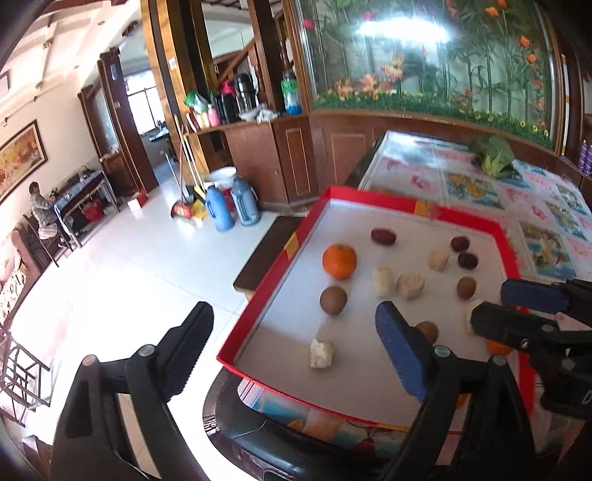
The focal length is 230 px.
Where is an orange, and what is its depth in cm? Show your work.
Pixel: (340, 259)
Endpoints: (339, 244), (339, 279)
Apparent span = 279 - 244 = 35 px
Physical span ~ 3.3 cm
Depth = focal length * physical span / apparent span = 230 * 3.3 / 35 = 21.7 cm
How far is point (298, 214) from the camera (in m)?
1.699
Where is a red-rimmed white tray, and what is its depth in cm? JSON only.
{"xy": [266, 348], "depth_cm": 17.5}
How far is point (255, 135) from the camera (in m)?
1.363
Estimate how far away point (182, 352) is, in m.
0.071
